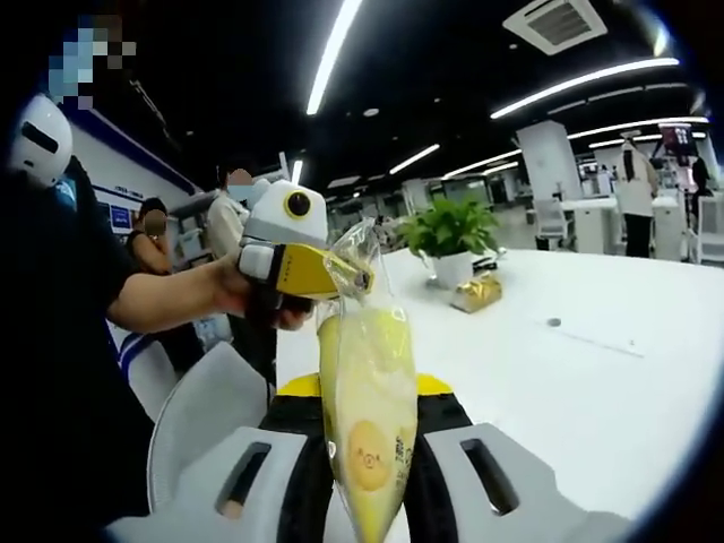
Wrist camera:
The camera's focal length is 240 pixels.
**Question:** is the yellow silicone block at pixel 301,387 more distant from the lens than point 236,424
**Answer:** nope

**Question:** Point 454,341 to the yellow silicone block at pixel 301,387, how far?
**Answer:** It's about 489 mm.

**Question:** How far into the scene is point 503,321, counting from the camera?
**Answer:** Somewhere near 500 mm.

